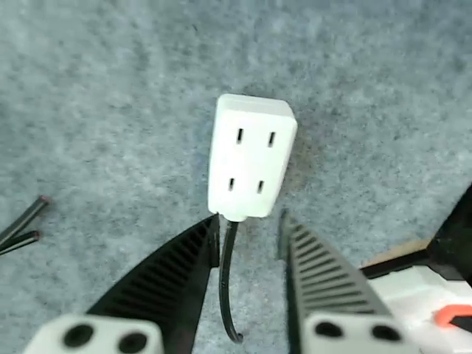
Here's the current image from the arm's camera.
The white plug seen at (254, 129) — depth? (Unit: mm) Answer in JSON. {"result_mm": 116}
Sanity check: how long is the white plug seen at (254, 129) really? (Unit: mm) Answer in JSON. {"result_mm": 52}
Find the true width of the white plug seen at (254, 129). (Unit: mm) Answer in JSON. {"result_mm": 29}
